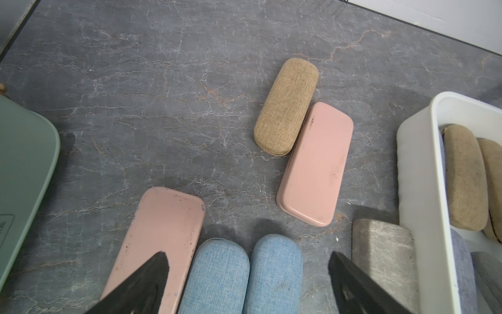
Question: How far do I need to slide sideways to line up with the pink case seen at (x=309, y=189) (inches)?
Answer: Right 3 inches

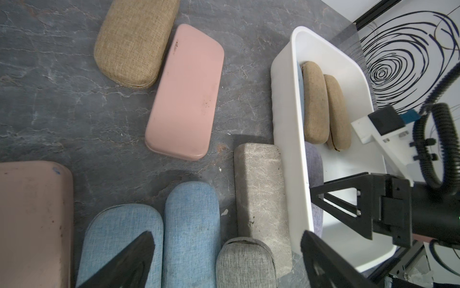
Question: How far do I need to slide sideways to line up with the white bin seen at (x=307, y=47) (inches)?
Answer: Right 6 inches

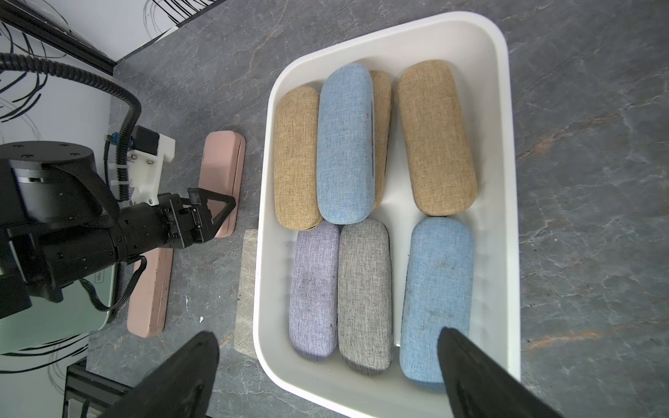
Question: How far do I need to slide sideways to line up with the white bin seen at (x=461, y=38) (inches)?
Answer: Right 5 inches

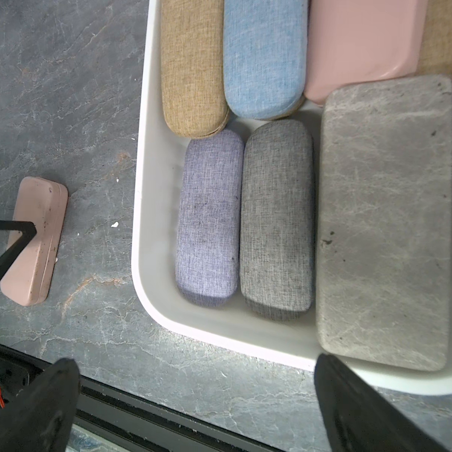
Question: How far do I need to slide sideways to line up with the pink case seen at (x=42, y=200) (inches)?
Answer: Left 8 inches

